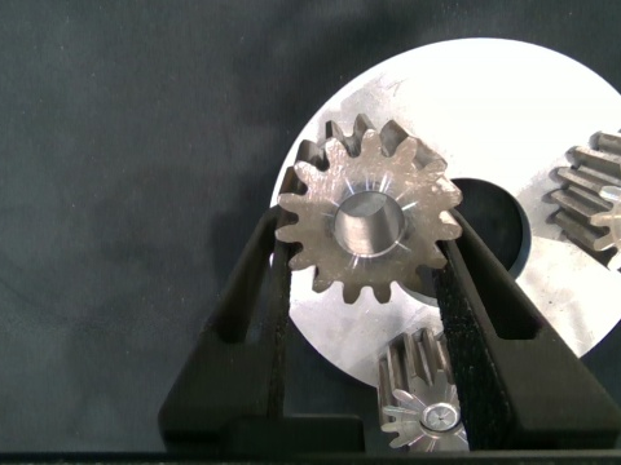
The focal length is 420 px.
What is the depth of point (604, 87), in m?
0.128
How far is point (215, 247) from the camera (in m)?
0.166
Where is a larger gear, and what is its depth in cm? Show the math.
Pixel: (360, 180)
Edge pixels: (342, 282), (404, 130)
Apparent size = sqrt((404 - 342)^2 + (282 - 130)^2) = 164 px
Real size: about 3.8 cm
Distance from the camera = focal length * real size / apparent size = 420 * 3.8 / 164 = 9.7 cm
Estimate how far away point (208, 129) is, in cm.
15.0
